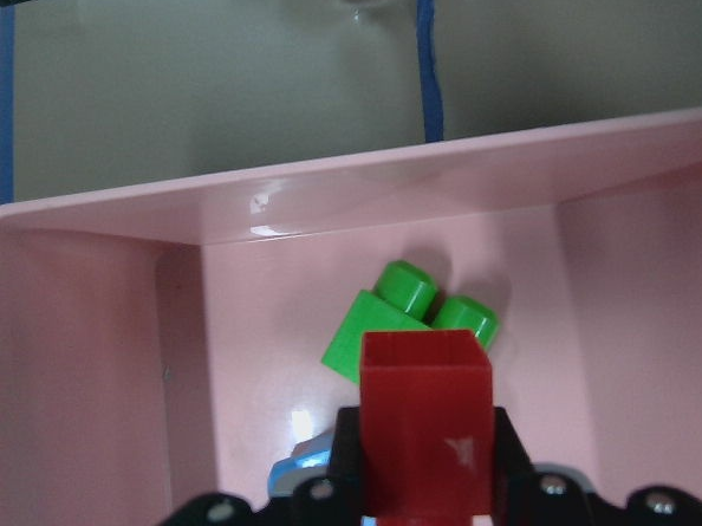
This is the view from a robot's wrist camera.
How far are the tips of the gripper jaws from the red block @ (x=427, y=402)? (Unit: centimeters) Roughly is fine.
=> The red block @ (x=427, y=402) is 4 cm away.
